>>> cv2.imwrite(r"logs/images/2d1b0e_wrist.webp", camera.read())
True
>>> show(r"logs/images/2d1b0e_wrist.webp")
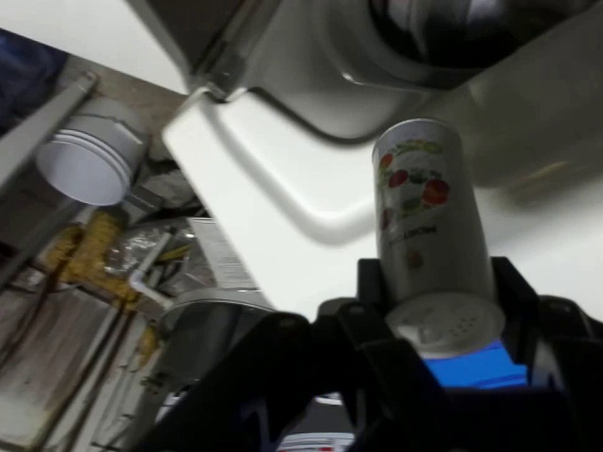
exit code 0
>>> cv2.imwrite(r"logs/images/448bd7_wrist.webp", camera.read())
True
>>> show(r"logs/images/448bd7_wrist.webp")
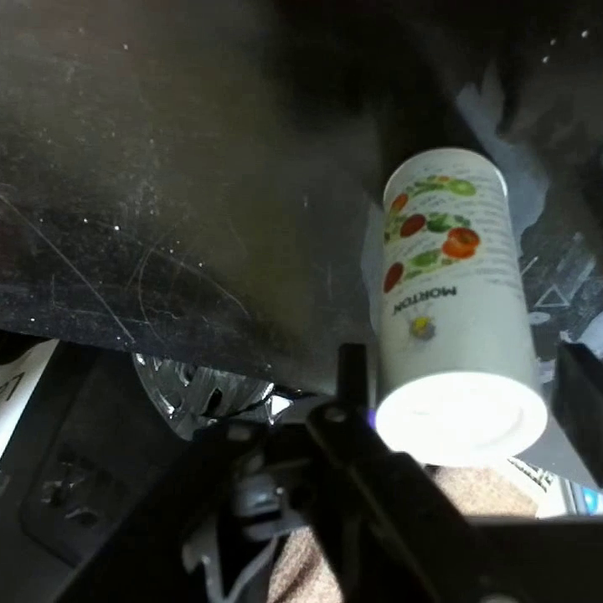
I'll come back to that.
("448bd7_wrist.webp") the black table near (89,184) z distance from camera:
21 centimetres
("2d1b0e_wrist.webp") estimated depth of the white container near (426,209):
15 centimetres
